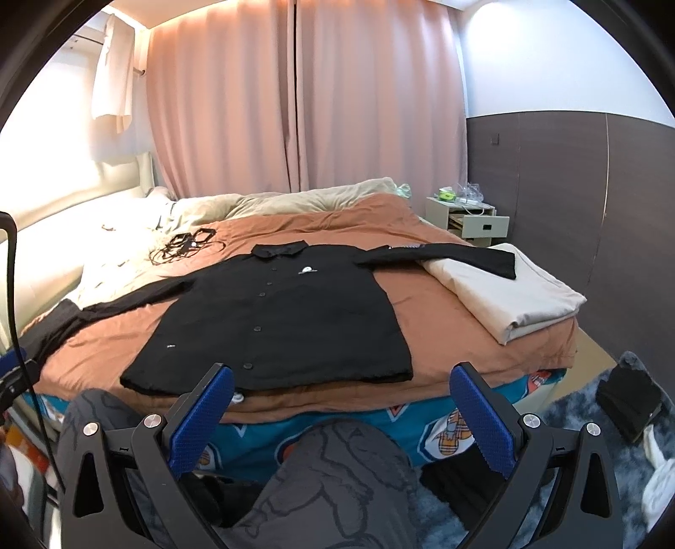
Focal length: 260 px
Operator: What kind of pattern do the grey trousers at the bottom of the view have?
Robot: Dark curving lines
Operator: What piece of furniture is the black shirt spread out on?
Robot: Bed
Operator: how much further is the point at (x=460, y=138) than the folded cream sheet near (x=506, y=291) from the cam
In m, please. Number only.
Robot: 1.23
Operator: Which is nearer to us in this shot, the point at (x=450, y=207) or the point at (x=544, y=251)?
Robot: point at (x=544, y=251)
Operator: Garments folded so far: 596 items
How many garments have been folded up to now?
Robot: So far, 596 items have been folded.
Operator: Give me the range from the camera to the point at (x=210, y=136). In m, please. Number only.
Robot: 1.50
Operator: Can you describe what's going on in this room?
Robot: A black long-sleeved button-up shirt is laid out flat on a bed with an orange-brown cover, next to a folded pale cloth. Pink curtains hang behind the bed, and a small nightstand stands by a dark panelled wall. Two gripper fingers with blue pads reach in from the bottom of the view.
